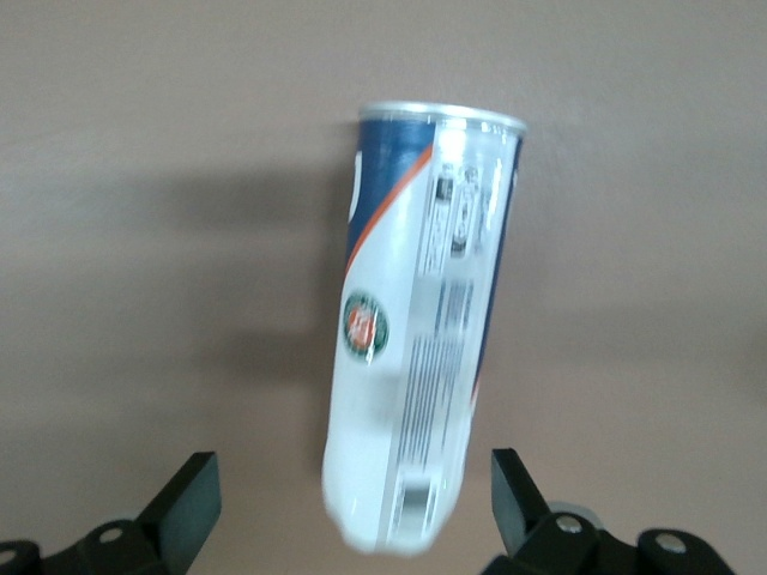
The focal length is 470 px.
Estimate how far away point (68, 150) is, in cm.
24.9
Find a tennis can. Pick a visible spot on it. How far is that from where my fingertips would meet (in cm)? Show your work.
Where the fingertips would meet: at (355, 458), depth ≈ 16.4 cm
Tennis can: at (424, 349), depth ≈ 19.5 cm
Forward = object depth − fingertip depth = 19.5 − 16.4 = 3.1 cm
Right of the fingertips ≈ 2.7 cm
Down from the fingertips ≈ -3.5 cm
Straight-line distance = √(forward² + right² + down²) = √(3.1² + 2.7² + (-3.5)²) = 5.4 cm
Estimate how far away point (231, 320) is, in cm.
27.2
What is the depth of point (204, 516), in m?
0.14
